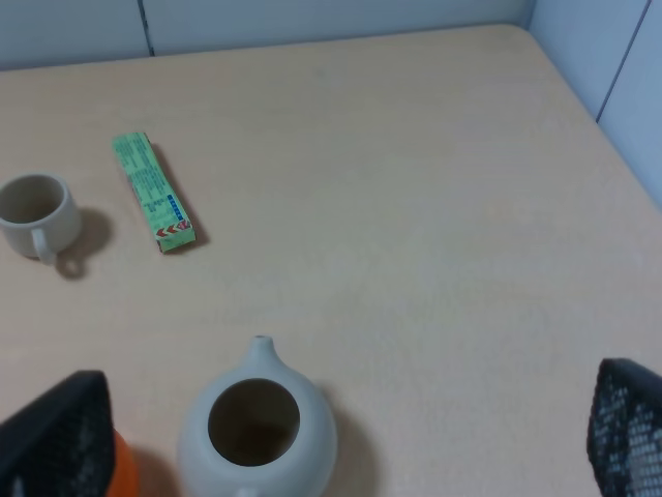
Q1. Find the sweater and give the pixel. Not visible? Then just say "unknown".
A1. unknown

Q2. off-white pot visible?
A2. Yes.

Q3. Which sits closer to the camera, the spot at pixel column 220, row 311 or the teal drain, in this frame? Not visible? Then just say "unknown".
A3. unknown

